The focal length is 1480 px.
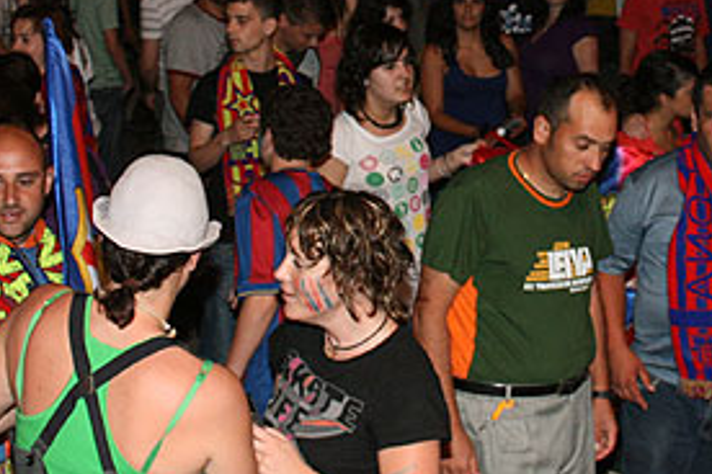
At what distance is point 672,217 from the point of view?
525 centimetres

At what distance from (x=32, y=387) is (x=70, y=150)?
1074mm

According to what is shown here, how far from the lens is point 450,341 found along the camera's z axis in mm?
4938

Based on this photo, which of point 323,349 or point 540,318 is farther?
point 540,318

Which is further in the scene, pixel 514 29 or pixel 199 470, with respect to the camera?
pixel 514 29

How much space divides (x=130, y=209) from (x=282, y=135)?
6.40ft

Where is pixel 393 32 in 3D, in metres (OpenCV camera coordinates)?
(0.15, -0.83, 5.93)

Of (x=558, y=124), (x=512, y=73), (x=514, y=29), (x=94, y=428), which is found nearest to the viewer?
(x=94, y=428)

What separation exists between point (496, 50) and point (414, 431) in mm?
4528

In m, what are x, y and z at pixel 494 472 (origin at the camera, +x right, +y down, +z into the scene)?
(0.46, 0.78, 4.92)

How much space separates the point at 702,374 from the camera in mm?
5247

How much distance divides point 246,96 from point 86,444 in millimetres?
3717

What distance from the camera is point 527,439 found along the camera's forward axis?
4.91 meters

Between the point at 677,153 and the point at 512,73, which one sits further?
the point at 512,73

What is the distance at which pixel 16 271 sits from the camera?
16.0 feet

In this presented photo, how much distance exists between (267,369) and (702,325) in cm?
159

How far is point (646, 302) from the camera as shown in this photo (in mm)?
5414

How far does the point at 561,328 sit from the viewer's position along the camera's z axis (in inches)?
194

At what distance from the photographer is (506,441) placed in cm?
490

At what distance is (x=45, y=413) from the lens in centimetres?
350

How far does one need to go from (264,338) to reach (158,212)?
1961mm

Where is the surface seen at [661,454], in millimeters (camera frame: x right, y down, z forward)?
(1123, 802, 5400)

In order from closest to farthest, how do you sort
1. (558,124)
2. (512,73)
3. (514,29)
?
(558,124) < (512,73) < (514,29)
